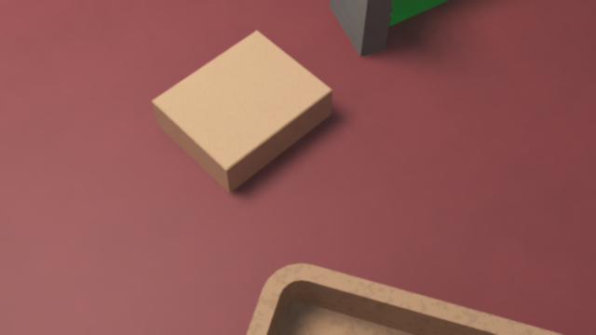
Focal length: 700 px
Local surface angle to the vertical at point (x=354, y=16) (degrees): 0°
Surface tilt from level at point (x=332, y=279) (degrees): 0°
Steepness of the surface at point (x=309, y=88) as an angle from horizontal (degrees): 0°
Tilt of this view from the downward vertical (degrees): 33°
